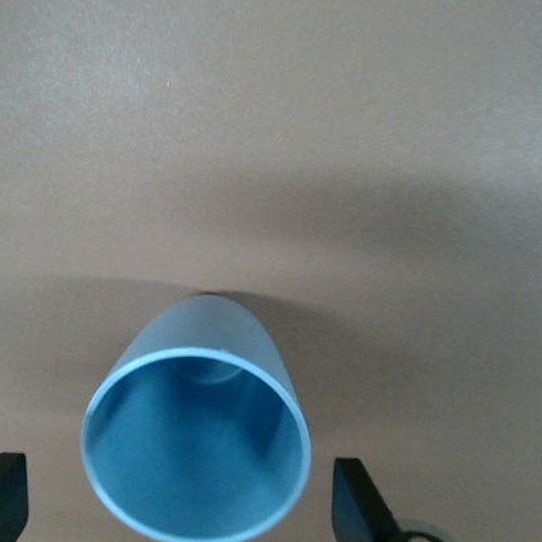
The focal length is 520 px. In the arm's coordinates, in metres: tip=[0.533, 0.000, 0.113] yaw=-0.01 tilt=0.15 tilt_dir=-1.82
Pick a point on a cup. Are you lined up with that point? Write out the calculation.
Cup: at (197, 407)
Where the gripper would land: (201, 356)
Offset right in the picture ≈ -0.001 m
Offset up in the picture ≈ -0.019 m
Picture right, in the arm's axes = (cos(yaw), sin(yaw)) = (cos(-0.01), sin(-0.01)) = (1.000, -0.010)
Picture up, in the arm's axes = (-sin(yaw), cos(yaw)) = (0.010, 1.000)
Move = offset right * picture right + offset up * picture up = -0.001 * (1.000, -0.010) + (-0.019) * (0.010, 1.000) = (-0.001, -0.019) m
Target = tip + move = (0.533, 0.000) + (-0.001, -0.019) = (0.532, -0.019) m
Distance to move = sqrt((-0.001)^2 + (-0.019)^2) = 0.019 m
Lined up (within 0.02 m)? 0.019 < 0.02, so yes
